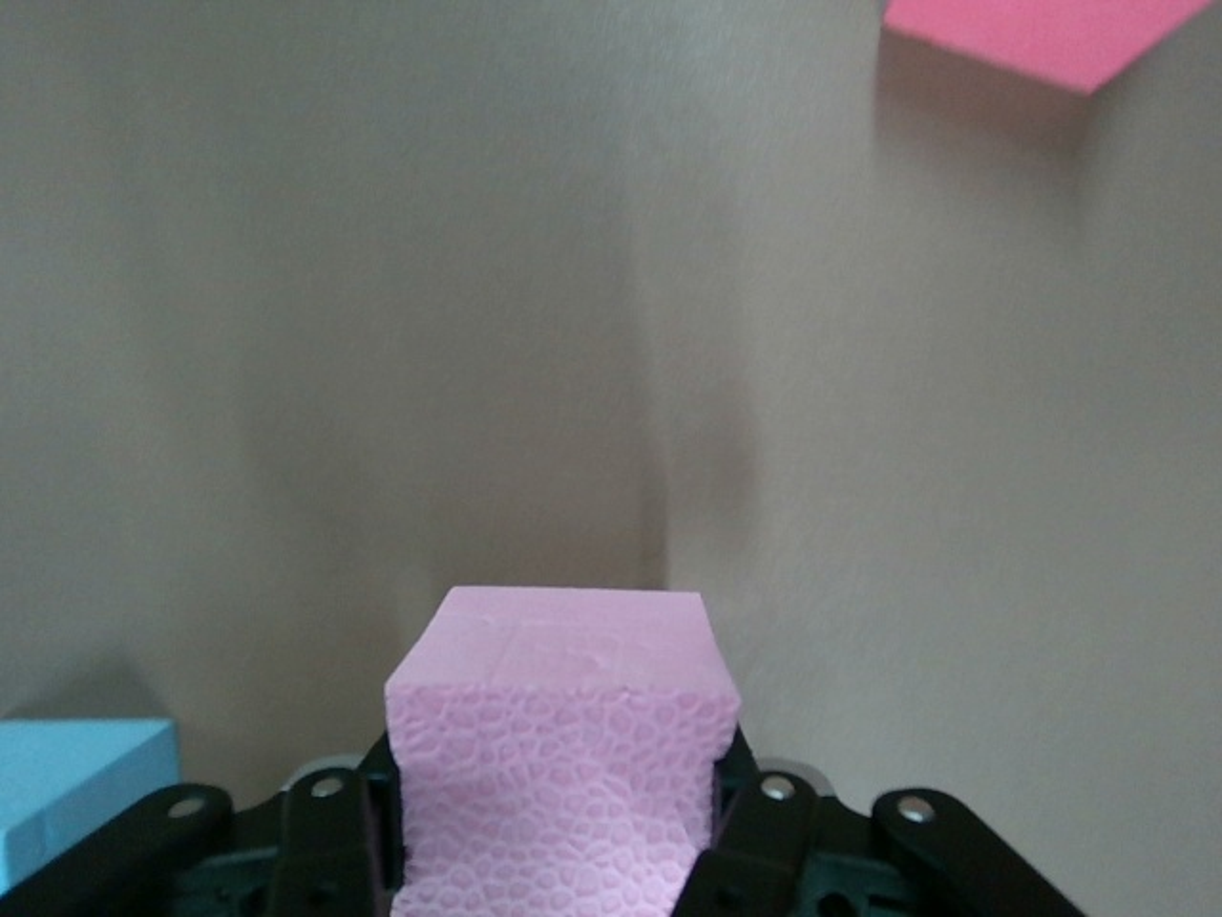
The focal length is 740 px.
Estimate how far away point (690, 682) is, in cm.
12.8
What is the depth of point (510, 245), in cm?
20.9
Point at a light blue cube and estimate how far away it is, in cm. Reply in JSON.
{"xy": [69, 772], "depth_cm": 19.7}
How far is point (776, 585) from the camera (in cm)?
21.3
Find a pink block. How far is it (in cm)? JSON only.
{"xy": [562, 721], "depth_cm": 12.5}
